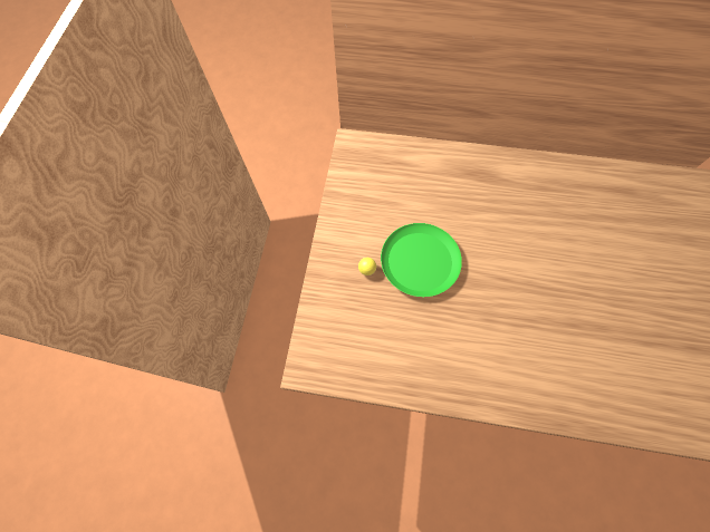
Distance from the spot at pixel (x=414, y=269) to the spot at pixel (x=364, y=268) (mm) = 130
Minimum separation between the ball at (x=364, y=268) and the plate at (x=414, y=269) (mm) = 12
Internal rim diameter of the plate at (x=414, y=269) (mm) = 196
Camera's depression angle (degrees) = 68
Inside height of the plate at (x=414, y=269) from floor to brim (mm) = 17
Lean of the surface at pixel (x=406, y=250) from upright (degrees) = 90
